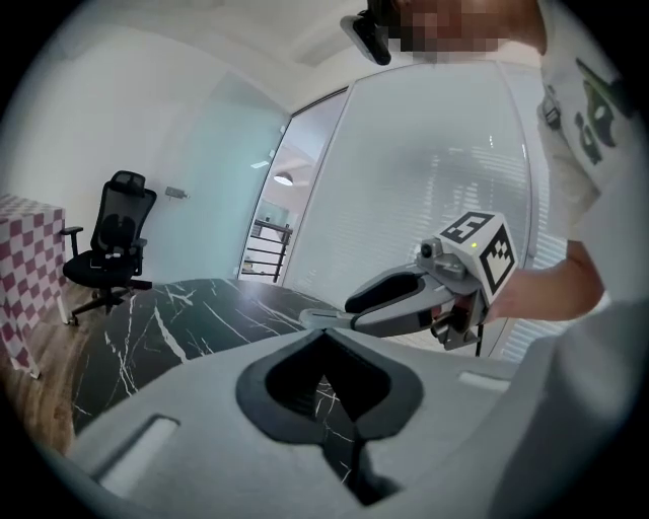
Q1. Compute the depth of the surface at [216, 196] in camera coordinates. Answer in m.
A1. 1.29

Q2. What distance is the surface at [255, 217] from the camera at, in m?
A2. 1.67

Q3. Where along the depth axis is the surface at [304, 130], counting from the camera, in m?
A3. 1.61

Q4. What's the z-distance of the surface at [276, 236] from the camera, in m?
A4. 2.35

